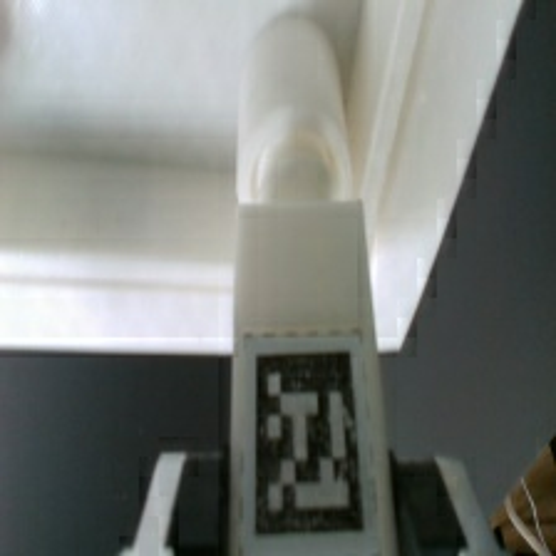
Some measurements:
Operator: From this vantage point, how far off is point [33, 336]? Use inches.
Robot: approximately 5.3 inches
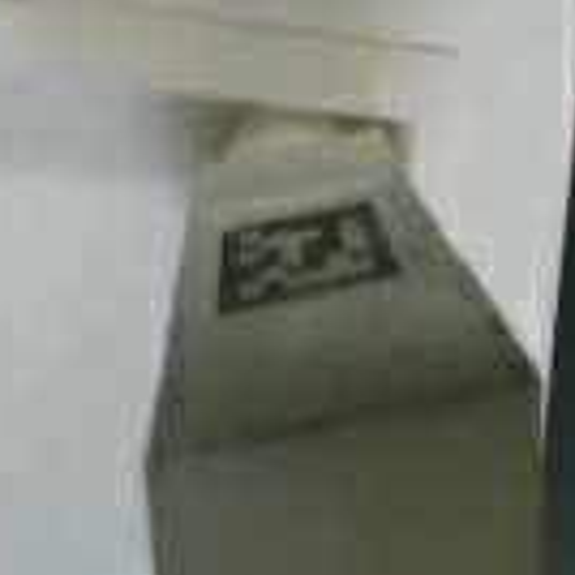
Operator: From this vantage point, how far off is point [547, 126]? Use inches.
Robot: approximately 4.4 inches
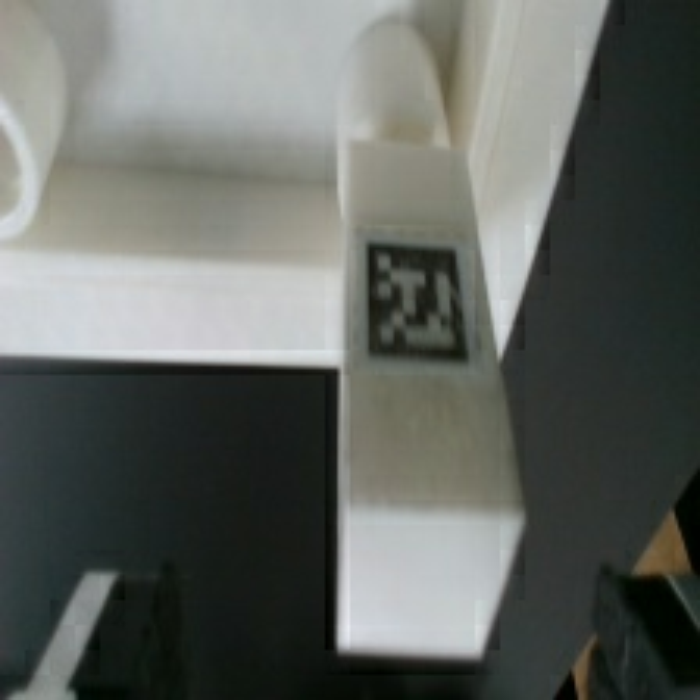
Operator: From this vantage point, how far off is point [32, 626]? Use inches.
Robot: approximately 11.9 inches
